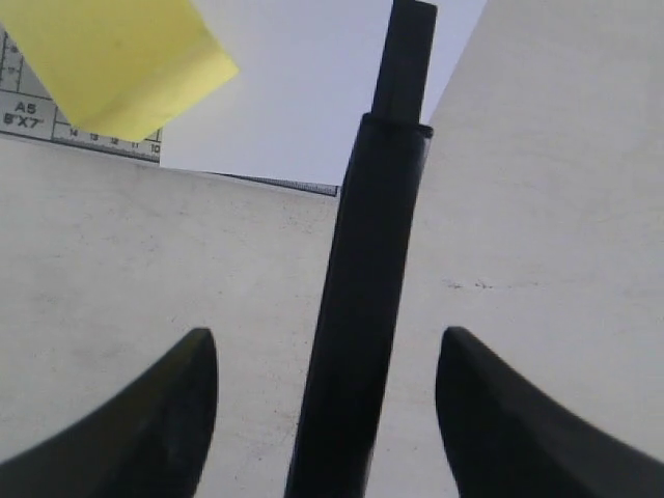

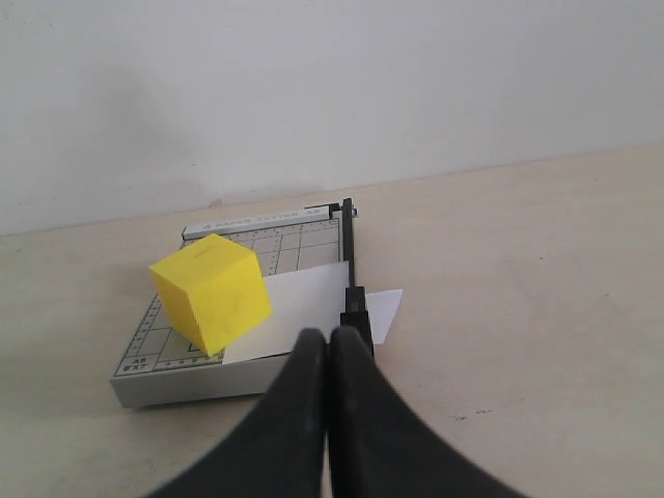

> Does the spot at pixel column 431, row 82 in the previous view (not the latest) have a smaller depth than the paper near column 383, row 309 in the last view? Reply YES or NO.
YES
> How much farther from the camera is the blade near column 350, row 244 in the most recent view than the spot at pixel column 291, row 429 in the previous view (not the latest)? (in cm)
18.7
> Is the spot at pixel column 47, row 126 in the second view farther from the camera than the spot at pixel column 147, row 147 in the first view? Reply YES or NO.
YES
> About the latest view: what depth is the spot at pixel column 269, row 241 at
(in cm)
53.0
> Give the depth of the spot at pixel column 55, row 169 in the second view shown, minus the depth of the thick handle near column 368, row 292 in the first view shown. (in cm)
61.0
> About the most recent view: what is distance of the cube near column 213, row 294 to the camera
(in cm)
37.1
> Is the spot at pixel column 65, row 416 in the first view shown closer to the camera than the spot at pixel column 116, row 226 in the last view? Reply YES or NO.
YES
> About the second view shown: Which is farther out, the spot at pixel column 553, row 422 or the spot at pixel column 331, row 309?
spot at pixel column 331, row 309
